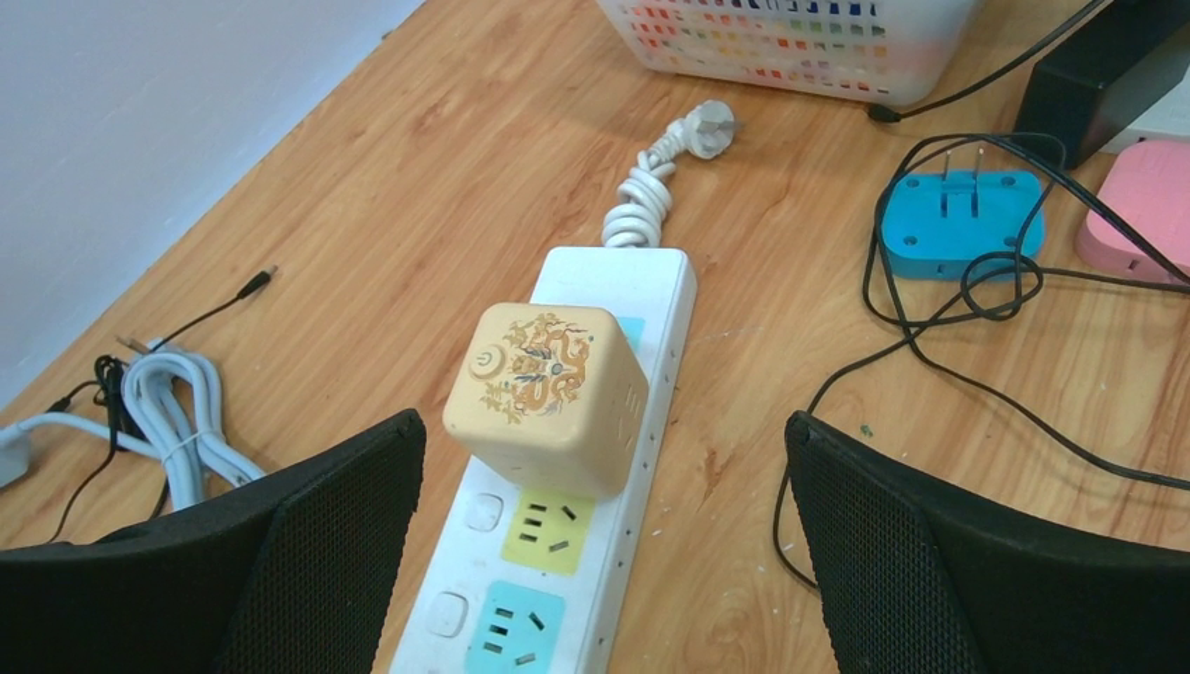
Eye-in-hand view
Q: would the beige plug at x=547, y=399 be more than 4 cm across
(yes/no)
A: Yes
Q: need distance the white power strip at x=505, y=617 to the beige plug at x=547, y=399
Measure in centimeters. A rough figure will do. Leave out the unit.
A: 9
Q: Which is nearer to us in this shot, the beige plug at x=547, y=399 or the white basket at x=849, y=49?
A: beige plug
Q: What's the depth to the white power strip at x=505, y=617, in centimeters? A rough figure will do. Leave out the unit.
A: 23
